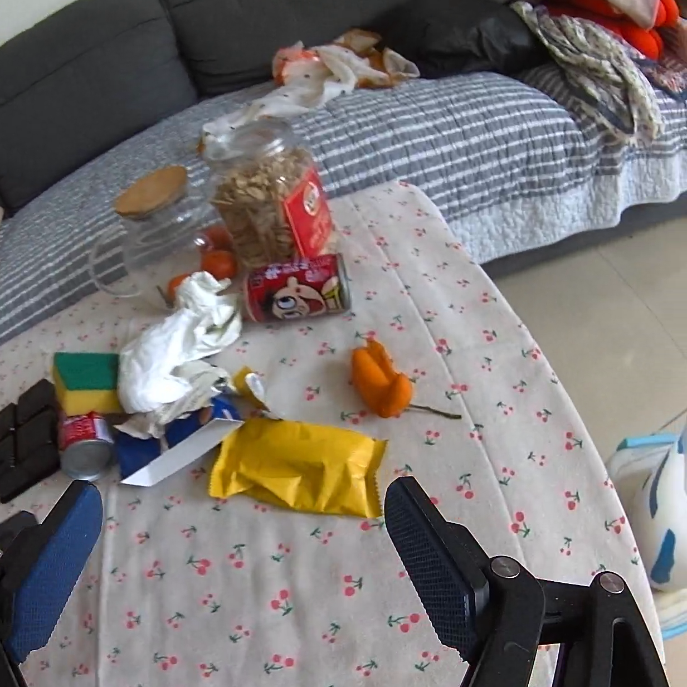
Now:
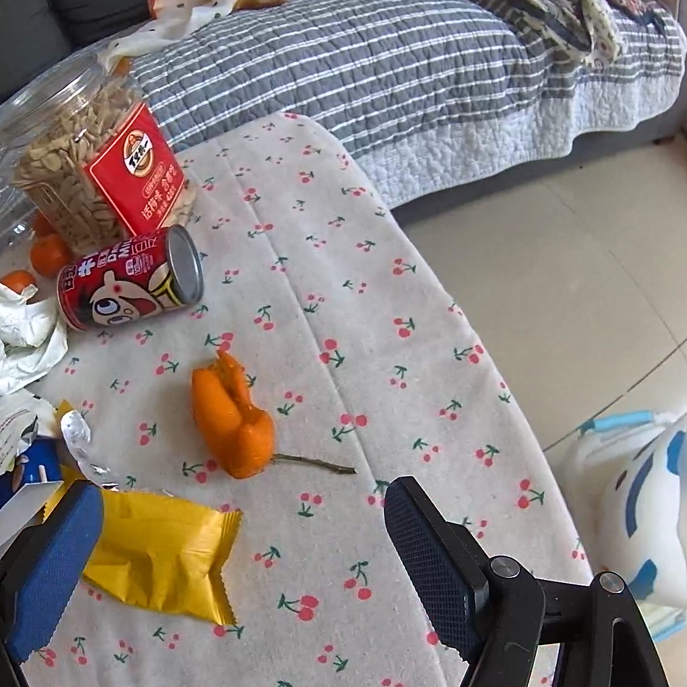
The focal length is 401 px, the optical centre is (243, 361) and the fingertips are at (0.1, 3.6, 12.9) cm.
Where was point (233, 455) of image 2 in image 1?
[386, 400]
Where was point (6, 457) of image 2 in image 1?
[200, 398]
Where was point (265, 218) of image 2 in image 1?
[392, 258]
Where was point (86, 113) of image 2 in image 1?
[280, 162]
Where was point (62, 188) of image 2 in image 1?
[258, 213]
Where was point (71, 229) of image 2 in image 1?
[246, 247]
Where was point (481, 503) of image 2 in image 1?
[541, 444]
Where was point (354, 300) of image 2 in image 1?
[456, 316]
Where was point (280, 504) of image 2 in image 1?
[412, 437]
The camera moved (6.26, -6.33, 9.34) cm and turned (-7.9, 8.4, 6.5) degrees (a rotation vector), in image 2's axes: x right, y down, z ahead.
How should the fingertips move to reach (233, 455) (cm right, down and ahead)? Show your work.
In image 1: (386, 400)
Lens distortion: small
With the camera's turn undone = (386, 400) rotated by (7.9, -8.4, -6.5) degrees = (323, 332)
Parallax in y = 332 − 455 = -123 px
Pixels from centre = 332 − 361 = -29 px
Depth = (focal length × move down − pixels from centre × move ahead) ÷ parallax = (401 × (-6.33) − (-29) × 9.34) ÷ (-123) = (-2538.33 − (-270.86)) ÷ (-123) = -2267.47 ÷ (-123) = 18.4 cm
Right of the camera = (x − centre x) × depth ÷ focal length = (233 − 243) × 18.4 ÷ 401 = -0.5 cm
Down from the camera = (y − centre y) × depth ÷ focal length = (455 − 361) × 18.4 ÷ 401 = 4.3 cm
Offset = (right, down, depth) − fingertips = (-0.5, 4.3, 18.4) − (0.1, 3.6, 12.9) = (-0.6, 0.7, 5.5) cm
Between the fingers? no
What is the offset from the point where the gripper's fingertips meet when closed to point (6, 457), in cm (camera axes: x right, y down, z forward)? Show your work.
In image 1: (200, 398)
Lens distortion: too large to triangulate
Estimated depth ≈ 20.0 cm
Right of the camera ≈ -13.8 cm
Down from the camera ≈ 5.6 cm
Offset = (right, down, depth) − fingertips = (-13.8, 5.6, 20.0) − (0.1, 3.6, 12.9) = (-13.9, 2.0, 7.1) cm
Between the fingers? no
